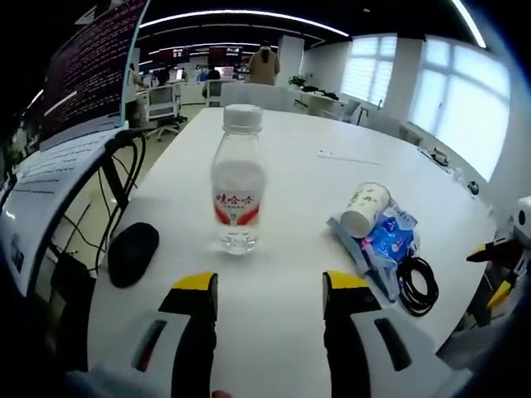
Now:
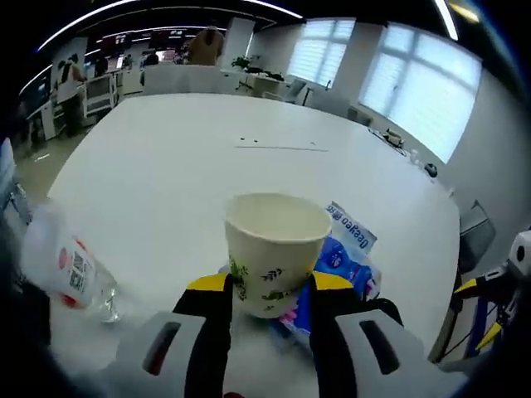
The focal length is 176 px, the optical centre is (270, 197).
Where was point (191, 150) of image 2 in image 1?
[286, 155]
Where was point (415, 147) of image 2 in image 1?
[459, 165]
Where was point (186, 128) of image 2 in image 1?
[275, 139]
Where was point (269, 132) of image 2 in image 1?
[338, 147]
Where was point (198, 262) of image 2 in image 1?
[309, 219]
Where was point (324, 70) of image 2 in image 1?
[375, 89]
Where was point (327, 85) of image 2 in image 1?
[379, 105]
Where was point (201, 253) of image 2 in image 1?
[309, 215]
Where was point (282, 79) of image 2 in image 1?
[337, 98]
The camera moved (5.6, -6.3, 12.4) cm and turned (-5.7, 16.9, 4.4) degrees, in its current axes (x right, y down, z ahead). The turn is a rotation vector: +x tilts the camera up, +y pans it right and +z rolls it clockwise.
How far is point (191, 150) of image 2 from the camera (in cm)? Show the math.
Same point in image 1: (286, 155)
Lens distortion: too large to triangulate
Depth ≈ 31.8 cm
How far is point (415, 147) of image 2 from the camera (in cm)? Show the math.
Same point in image 1: (459, 165)
Lens distortion: too large to triangulate
Depth ≈ 169.2 cm
